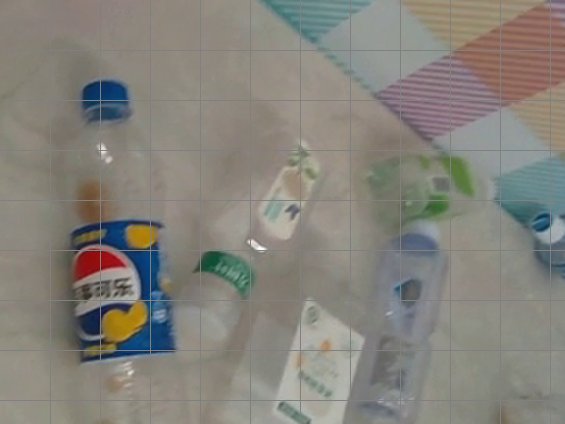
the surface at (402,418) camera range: 48.6 centimeters.
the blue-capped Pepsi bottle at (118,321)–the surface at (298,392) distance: 13.7 centimeters.
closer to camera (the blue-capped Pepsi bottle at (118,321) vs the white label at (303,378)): The blue-capped Pepsi bottle.
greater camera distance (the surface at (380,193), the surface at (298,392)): The surface at (380,193).
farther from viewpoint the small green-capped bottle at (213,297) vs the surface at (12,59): The small green-capped bottle at (213,297).
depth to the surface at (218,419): 41.3 centimeters.
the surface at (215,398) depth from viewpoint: 42.6 centimeters.
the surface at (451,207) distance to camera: 59.2 centimeters.
